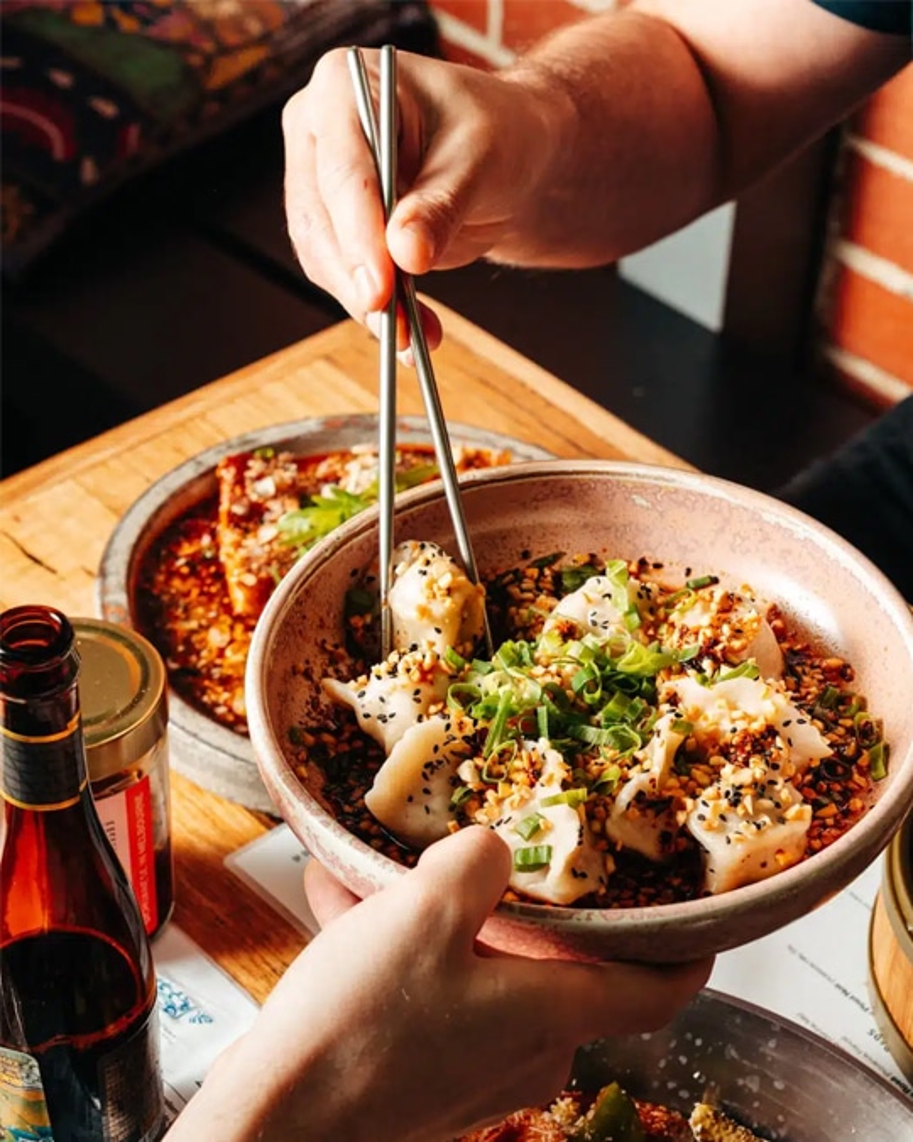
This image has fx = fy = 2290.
[request] Which is bigger, really: the glass jar at (127,755) or the metal chopsticks at (389,344)?
[reply] metal chopsticks
[request] Given the dumpling at (748,714) and the plate of food in background at (242,560), return the one closer to the camera.
[reply] dumpling
[request] Checking: how far is the plate of food in background at (242,560) from the dumpling at (748,714)? I need it in metres. Number only.
[reply] 0.295
